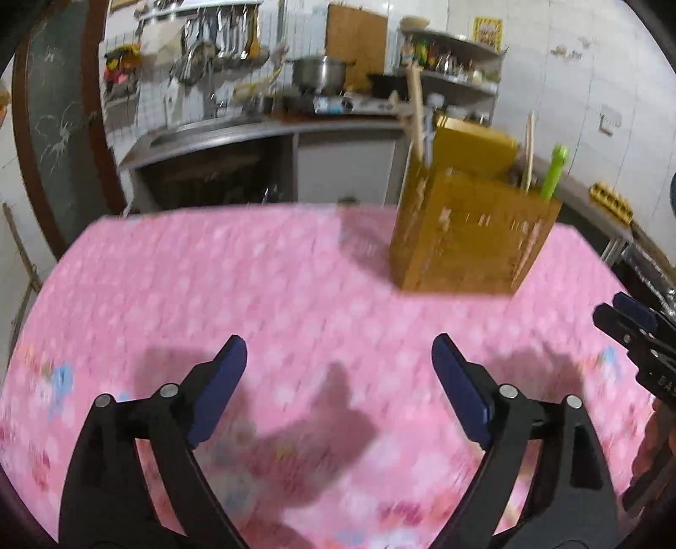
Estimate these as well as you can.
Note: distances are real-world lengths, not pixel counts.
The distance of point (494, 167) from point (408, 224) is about 5 in.
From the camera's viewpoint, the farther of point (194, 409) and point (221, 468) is point (221, 468).
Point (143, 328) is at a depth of 8 in.
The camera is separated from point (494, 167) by 9 in.
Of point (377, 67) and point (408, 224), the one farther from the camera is point (377, 67).
